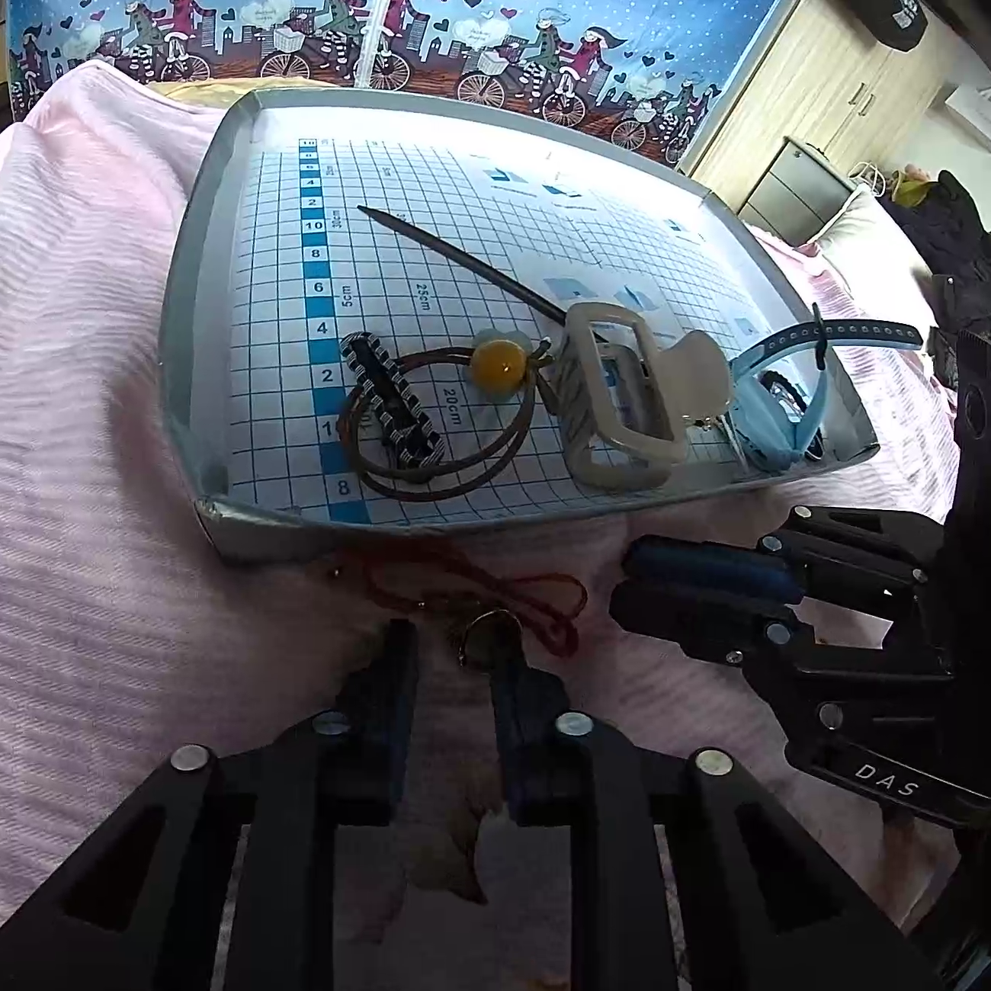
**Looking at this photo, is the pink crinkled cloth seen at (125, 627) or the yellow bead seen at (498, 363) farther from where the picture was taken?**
yellow bead

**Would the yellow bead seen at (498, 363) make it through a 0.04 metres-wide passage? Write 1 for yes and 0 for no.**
1

